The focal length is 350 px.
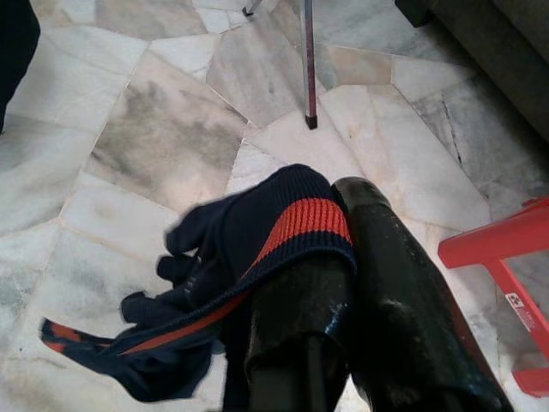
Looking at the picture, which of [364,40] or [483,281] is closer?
[483,281]

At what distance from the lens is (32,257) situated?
0.66 meters

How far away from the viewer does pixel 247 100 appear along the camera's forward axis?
87.1 cm

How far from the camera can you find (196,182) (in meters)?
0.76

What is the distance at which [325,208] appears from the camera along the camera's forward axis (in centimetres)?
6.8

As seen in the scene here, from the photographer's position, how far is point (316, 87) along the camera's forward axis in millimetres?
919

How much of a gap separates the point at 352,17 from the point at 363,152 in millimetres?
472

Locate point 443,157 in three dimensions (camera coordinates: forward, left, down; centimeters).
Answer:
(88.6, -42.8, -11.3)

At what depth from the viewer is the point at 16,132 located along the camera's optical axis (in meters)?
0.76

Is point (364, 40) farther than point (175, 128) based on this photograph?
Yes

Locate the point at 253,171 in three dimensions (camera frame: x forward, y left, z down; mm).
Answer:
(793, 50, -69)

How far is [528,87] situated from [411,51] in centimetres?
33.4

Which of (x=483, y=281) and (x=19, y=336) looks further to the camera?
(x=483, y=281)

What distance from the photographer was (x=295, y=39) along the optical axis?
97.8cm

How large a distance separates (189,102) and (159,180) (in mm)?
220

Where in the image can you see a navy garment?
[232, 275]

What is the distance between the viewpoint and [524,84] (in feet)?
2.71

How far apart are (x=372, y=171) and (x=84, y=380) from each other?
0.72m
